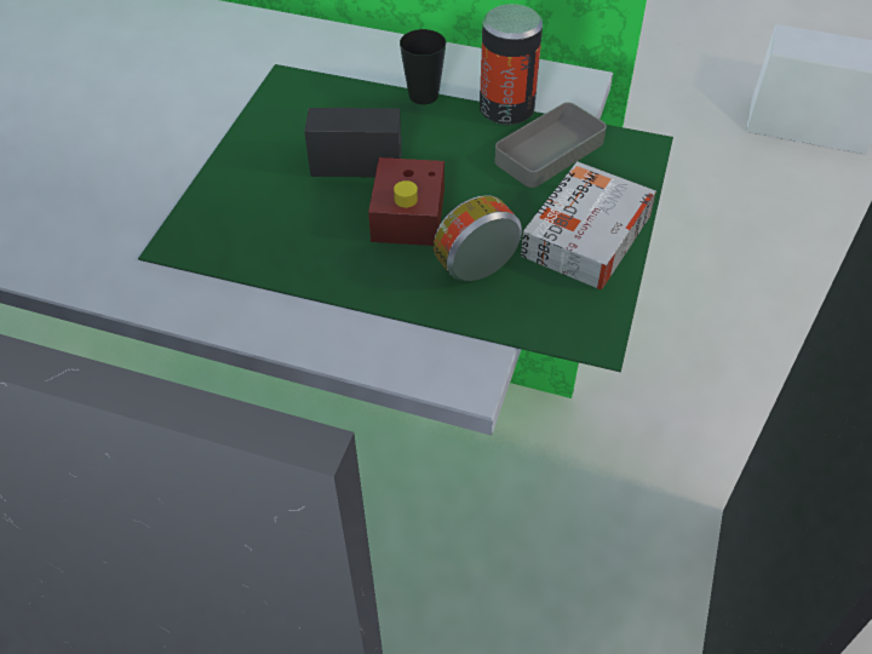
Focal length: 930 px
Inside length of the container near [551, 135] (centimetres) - 12.0 cm
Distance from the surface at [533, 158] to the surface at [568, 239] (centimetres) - 17.1 cm
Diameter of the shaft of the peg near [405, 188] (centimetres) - 2.4 cm
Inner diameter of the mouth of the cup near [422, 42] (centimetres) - 5.2 cm
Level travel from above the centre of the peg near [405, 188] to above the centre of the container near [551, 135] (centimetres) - 20.4 cm
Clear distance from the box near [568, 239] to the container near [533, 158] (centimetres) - 2.7 cm
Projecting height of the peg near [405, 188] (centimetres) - 1.5 cm
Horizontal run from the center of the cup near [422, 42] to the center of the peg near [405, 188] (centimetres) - 23.3 cm
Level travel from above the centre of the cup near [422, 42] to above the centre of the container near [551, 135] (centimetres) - 17.9 cm
